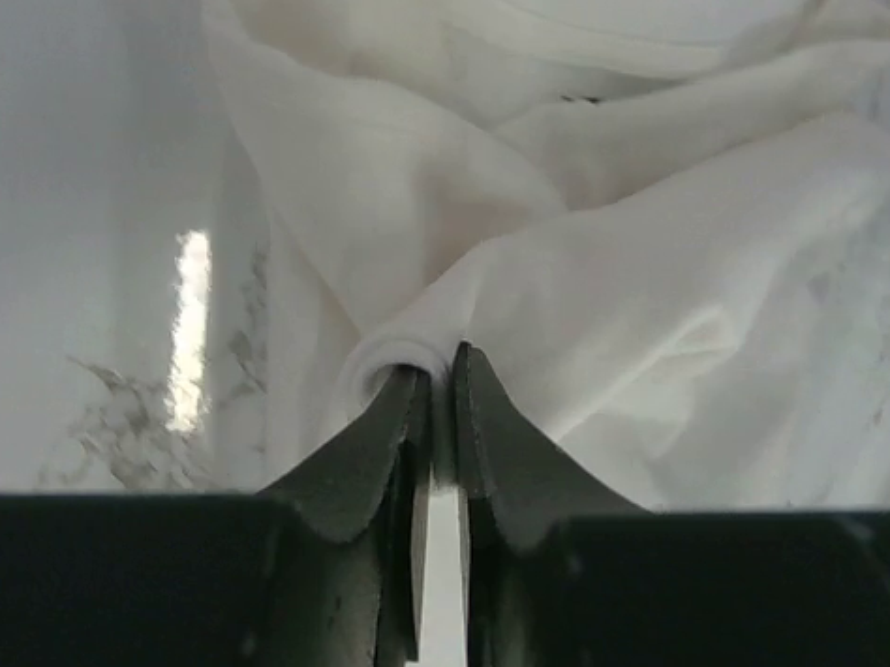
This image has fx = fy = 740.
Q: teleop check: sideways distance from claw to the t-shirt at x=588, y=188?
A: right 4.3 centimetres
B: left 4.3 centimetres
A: A
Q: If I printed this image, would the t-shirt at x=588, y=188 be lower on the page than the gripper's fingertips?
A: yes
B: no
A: B
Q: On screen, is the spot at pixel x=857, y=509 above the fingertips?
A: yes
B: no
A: B
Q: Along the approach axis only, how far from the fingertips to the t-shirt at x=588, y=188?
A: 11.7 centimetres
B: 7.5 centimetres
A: B
